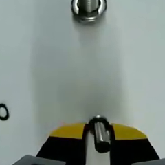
Question: Give me the range from the camera to the spot at <29, 84>.
Answer: 5.6 inches.

Question: What distance separates the spot at <139, 62> from the camera?
Answer: 5.4 inches.

Question: Report the depth value at the spot at <156, 87>.
Answer: 5.3 inches.

